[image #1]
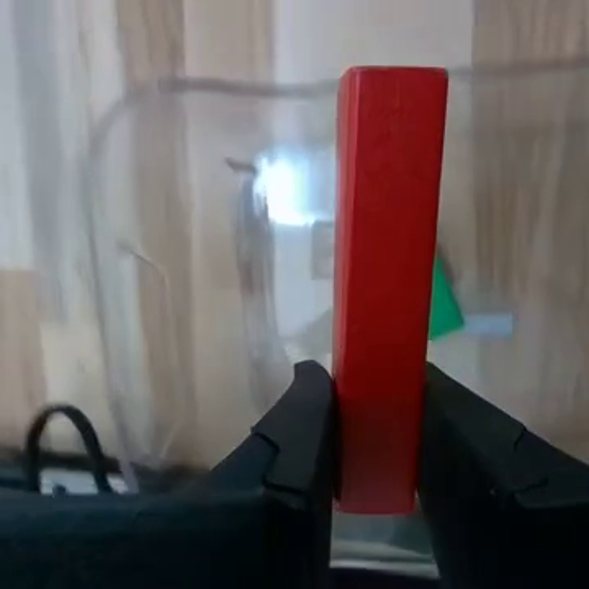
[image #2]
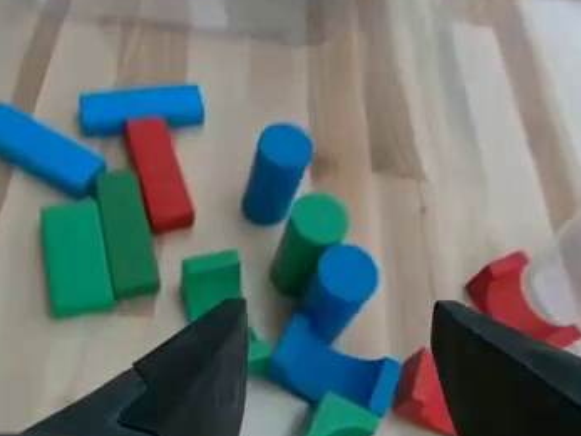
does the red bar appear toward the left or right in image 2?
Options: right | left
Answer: left
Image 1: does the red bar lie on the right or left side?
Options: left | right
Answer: right
